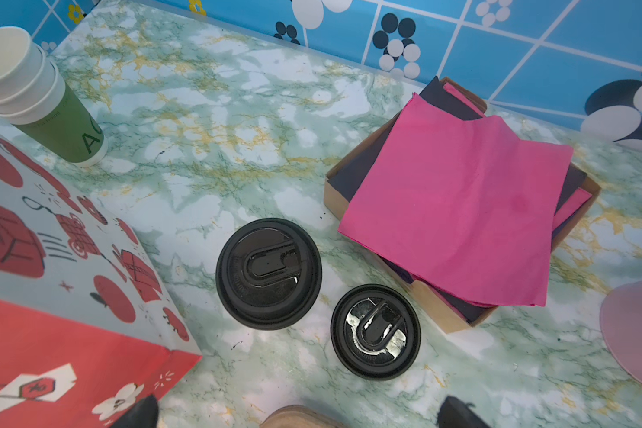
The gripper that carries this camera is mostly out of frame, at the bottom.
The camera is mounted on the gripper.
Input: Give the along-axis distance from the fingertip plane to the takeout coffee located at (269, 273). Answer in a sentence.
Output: Projected onto the approach axis, the distance from the fingertips to the takeout coffee located at (269, 273) comes to 13.2 cm.
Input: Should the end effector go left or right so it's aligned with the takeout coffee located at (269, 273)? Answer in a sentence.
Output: The takeout coffee located at (269, 273) lies to the gripper's left.
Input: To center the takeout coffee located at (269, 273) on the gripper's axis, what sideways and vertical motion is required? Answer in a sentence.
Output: Aligning the claw with the takeout coffee located at (269, 273) in the gripper frame takes 1.8 cm to the left and 3.1 cm down.
